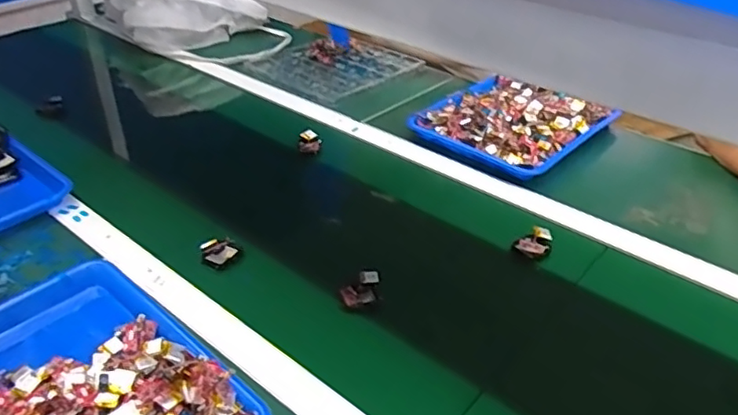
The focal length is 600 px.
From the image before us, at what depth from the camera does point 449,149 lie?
925mm

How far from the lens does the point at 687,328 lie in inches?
26.19

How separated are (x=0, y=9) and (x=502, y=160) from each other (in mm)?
1635

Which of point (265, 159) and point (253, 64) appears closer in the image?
point (253, 64)

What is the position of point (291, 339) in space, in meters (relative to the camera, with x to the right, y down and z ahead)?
(-0.086, 0.147, 0.666)

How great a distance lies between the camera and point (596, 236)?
0.771 metres

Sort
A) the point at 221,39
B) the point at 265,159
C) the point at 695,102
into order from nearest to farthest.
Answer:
the point at 695,102, the point at 221,39, the point at 265,159

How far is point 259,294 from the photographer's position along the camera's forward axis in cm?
69.7

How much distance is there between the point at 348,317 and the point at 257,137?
1.133 metres

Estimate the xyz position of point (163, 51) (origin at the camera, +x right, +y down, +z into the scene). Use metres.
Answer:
(-0.433, -0.329, 1.268)

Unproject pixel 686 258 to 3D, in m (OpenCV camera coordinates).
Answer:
(0.389, 0.063, 0.736)

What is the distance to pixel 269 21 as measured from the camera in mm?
1335

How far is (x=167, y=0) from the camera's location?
1.221 metres

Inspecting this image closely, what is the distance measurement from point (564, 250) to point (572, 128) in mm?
270

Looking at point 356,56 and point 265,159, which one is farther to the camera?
point 265,159

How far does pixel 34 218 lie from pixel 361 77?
24.15 inches

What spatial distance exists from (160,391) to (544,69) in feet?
1.370

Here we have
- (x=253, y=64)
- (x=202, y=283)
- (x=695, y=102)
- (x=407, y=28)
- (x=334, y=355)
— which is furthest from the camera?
(x=253, y=64)

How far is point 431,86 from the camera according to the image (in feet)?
3.703

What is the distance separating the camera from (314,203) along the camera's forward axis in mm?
1839

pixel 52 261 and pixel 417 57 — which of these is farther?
pixel 417 57

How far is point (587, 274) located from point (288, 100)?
1.977 ft

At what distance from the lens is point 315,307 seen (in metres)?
0.675
